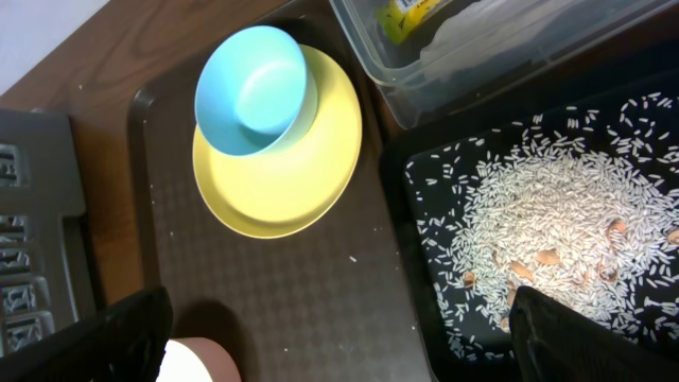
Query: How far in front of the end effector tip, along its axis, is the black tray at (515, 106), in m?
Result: 0.188 m.
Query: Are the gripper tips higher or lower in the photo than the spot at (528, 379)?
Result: Higher.
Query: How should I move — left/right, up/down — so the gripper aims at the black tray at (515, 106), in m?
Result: Right by 0.132 m / up by 0.021 m.
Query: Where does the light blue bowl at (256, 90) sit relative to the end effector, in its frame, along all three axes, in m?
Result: Left by 0.084 m / up by 0.017 m / forward by 0.288 m.
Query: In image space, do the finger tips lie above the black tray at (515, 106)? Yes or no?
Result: No.
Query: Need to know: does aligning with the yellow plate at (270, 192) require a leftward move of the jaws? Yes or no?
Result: Yes.
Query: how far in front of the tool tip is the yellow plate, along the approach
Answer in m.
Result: 0.229 m.
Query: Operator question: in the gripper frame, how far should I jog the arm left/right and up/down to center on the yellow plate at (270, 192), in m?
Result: Left by 0.065 m / down by 0.069 m.
